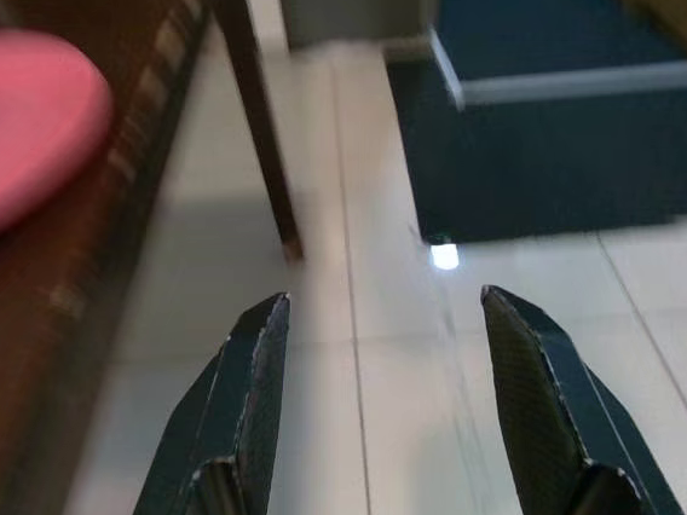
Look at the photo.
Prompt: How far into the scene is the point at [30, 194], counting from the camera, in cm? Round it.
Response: The depth is 24 centimetres.

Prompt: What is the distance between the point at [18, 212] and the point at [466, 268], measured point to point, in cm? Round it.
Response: 87 centimetres

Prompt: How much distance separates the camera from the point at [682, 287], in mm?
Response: About 937 millimetres from the camera.

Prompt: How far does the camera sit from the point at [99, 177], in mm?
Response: 250 millimetres or so.

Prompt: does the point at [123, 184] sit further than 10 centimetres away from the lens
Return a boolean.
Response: true

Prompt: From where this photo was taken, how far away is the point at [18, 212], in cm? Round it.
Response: Somewhere near 24 centimetres.

